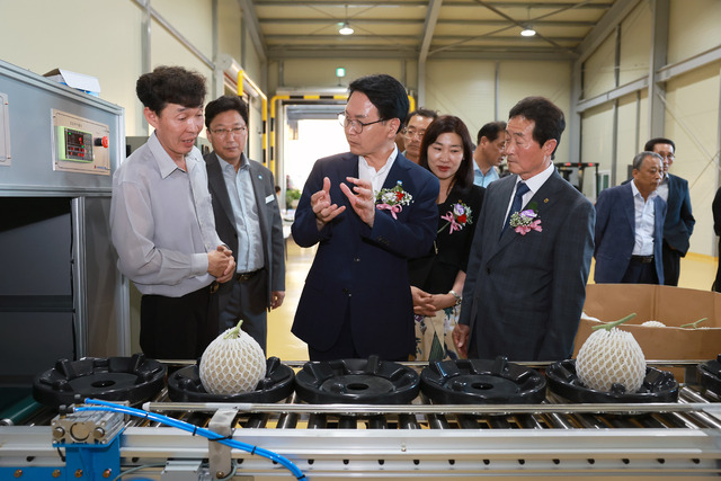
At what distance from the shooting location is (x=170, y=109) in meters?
1.83

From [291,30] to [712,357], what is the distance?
1200cm

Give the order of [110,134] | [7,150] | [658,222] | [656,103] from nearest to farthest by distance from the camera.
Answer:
[7,150] < [110,134] < [658,222] < [656,103]

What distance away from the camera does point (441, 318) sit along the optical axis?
2.35 m

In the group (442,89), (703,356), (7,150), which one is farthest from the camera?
(442,89)

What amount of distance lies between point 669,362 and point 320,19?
38.1 feet

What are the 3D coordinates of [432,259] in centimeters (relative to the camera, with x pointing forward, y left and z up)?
(236, -31, -8)

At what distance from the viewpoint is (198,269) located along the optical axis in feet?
6.16

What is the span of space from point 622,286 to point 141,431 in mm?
2240

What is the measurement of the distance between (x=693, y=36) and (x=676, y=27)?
71 cm

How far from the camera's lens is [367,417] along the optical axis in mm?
907

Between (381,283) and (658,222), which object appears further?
(658,222)

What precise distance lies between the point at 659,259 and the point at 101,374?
3.84 metres

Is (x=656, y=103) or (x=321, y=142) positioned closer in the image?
(x=656, y=103)

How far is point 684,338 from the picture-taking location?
169 cm

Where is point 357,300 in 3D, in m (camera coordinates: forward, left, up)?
(1.72, 0.01, -0.19)

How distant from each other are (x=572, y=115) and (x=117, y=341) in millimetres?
13344

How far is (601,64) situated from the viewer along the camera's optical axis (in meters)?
12.2

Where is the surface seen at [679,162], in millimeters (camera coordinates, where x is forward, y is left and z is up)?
(9359, -5435, 1323)

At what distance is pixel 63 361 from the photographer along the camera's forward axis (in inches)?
40.7

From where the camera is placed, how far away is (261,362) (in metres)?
0.98

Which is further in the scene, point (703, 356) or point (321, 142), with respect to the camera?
point (321, 142)

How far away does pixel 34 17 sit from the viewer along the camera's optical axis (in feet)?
11.3
